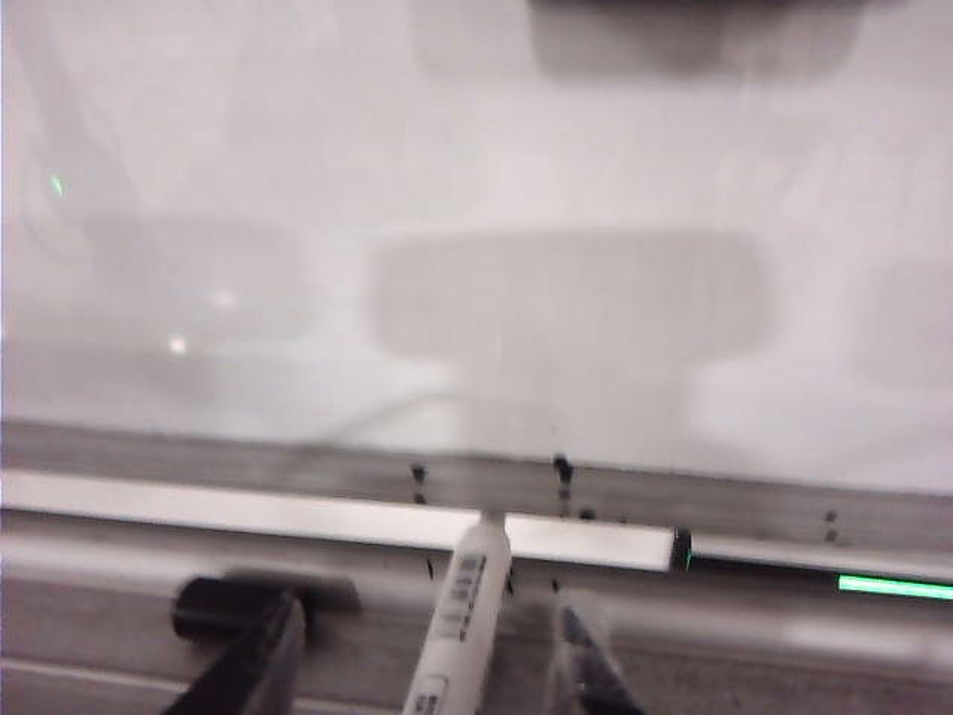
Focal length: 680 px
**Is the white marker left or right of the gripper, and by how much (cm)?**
right by 0.6

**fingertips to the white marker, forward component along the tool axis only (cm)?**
5.7

